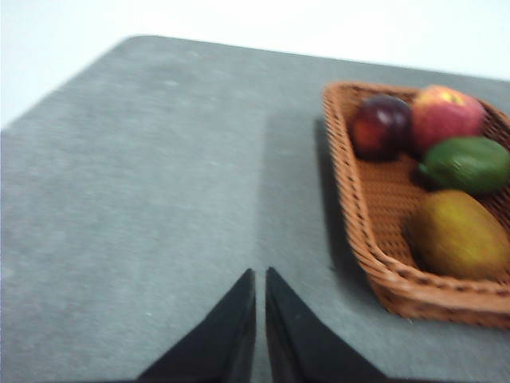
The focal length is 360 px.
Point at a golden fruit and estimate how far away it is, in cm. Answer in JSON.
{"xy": [458, 233], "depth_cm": 24.2}
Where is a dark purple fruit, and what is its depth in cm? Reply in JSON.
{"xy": [382, 127], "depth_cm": 35.3}
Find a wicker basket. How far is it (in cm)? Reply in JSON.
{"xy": [358, 231], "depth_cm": 22.2}
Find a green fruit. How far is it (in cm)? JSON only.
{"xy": [469, 163], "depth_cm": 31.5}
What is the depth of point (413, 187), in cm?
35.7
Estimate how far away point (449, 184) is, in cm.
32.4
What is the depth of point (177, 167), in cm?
35.6
